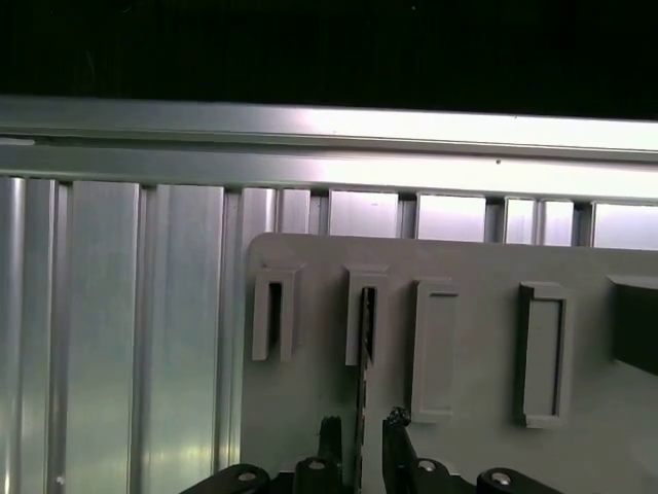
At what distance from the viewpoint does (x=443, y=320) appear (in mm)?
170

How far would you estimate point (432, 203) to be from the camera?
18.2 cm

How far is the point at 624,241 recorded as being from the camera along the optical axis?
18.1 centimetres

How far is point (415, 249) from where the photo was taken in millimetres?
177

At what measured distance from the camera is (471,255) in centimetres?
17.7

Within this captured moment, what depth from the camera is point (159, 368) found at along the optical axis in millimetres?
186

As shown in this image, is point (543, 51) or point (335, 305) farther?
point (543, 51)

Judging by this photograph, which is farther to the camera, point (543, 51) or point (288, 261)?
point (543, 51)

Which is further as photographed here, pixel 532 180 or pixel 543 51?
pixel 543 51

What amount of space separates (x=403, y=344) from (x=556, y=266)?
0.247 feet

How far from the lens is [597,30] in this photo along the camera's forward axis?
0.77 m

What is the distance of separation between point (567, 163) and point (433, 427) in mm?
132

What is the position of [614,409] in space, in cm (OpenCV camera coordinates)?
(12.7, 6.9, 17.9)

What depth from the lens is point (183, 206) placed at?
0.18 metres

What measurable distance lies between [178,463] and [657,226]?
244mm

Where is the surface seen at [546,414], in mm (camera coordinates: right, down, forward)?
(92, 68, 169)

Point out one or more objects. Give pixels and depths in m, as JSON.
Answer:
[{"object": "grey tray", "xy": [483, 258], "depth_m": 0.177}]

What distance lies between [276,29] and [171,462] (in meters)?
0.78
